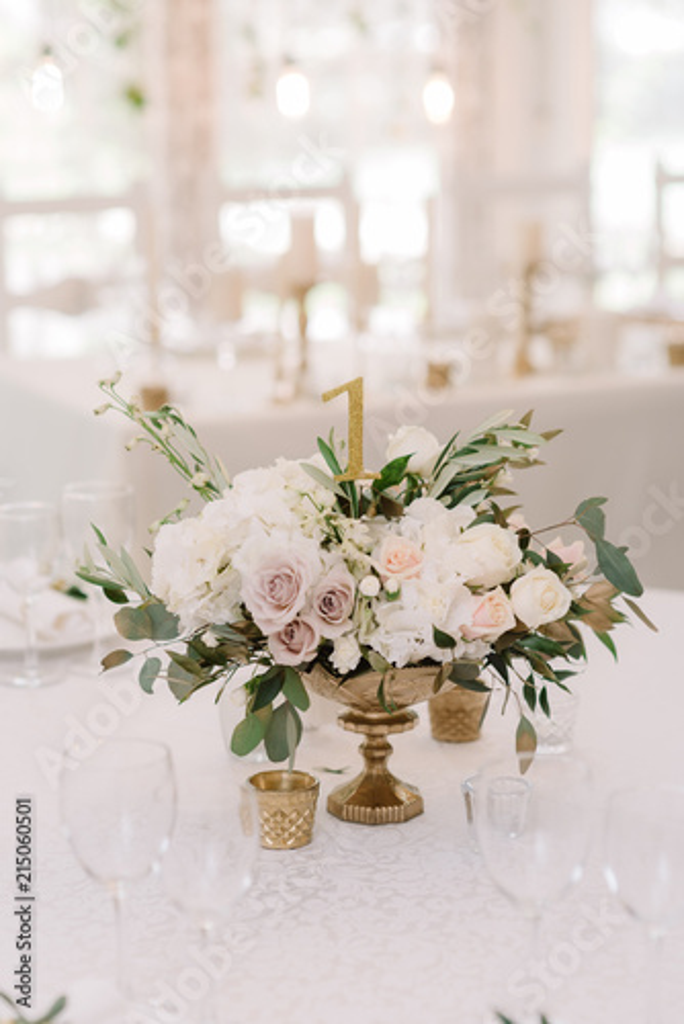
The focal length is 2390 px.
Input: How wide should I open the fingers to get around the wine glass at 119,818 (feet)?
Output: About 0.3 ft across.
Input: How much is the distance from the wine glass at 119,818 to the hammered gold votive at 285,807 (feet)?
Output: The distance is about 1.0 ft.
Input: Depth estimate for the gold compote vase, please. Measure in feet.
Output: About 6.7 ft from the camera.
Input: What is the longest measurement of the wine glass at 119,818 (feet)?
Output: 0.6 ft end to end.
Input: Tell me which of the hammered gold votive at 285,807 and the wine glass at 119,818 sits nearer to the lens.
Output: It's the wine glass.
